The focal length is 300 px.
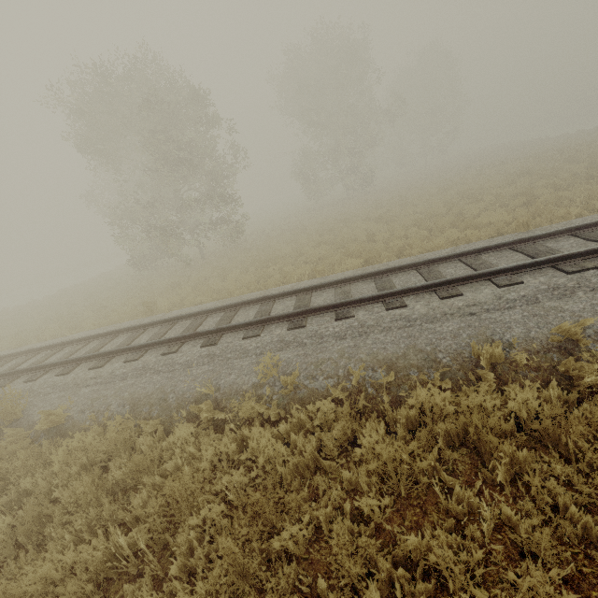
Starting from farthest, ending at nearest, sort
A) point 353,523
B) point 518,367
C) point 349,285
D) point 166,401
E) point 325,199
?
point 325,199 → point 349,285 → point 166,401 → point 518,367 → point 353,523

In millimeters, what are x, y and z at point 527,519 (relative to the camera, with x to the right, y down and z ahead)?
(2261, 2178, 2959)

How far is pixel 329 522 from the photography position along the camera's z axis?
11.3 feet

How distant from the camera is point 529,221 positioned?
8695mm

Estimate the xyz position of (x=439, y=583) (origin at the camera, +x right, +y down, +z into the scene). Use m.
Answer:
(1.27, 2.57, 2.70)

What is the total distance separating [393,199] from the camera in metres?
23.1

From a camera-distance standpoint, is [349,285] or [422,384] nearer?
[422,384]

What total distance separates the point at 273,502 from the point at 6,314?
28764 millimetres

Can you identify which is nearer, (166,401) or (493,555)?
(493,555)

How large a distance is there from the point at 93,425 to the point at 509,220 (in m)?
13.0

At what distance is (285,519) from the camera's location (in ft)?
11.2

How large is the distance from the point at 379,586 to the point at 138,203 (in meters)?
20.7

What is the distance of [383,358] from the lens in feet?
16.8

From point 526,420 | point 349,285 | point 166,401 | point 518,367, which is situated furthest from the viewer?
point 349,285

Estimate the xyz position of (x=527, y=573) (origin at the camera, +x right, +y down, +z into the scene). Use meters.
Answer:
(1.96, 2.35, 2.56)

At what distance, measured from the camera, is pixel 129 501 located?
4.47 metres

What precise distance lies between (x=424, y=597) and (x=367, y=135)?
31.9m

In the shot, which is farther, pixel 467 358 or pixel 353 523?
pixel 467 358

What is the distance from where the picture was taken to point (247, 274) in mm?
13773

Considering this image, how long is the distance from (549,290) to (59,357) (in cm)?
1260

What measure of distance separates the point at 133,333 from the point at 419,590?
367 inches

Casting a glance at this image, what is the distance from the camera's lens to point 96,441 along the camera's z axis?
5289 mm

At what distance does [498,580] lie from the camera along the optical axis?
8.59 feet
